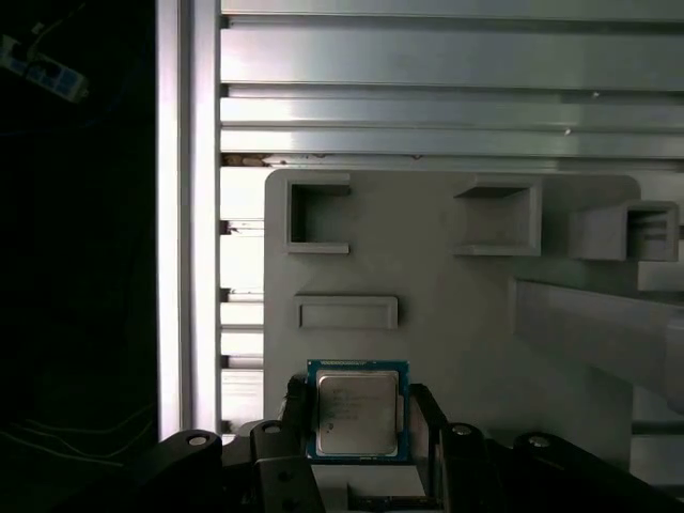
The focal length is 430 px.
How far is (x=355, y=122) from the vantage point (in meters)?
0.247

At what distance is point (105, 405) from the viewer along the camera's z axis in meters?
1.089

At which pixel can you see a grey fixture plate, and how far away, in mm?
[450, 311], 245 mm

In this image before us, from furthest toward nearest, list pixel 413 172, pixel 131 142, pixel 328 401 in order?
pixel 131 142 → pixel 413 172 → pixel 328 401

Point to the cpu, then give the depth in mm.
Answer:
(358,414), 155 mm

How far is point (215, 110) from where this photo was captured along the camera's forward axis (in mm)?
246

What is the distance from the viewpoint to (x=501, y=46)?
0.245 m

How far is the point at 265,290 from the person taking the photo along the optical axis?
0.243m

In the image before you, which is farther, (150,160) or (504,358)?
(150,160)

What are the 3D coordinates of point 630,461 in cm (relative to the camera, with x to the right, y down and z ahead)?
(17.4, 11.8, 25.1)

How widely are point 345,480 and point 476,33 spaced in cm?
27.3

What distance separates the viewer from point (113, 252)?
3.499 ft

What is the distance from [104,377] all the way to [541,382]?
1.131m

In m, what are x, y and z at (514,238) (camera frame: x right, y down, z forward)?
(0.093, -0.014, 0.225)

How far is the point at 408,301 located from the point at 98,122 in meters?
1.101

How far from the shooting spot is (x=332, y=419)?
0.155 meters

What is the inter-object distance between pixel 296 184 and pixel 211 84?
9.3 centimetres

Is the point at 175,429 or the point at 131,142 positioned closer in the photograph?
the point at 175,429

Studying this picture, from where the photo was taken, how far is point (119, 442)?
109.6cm
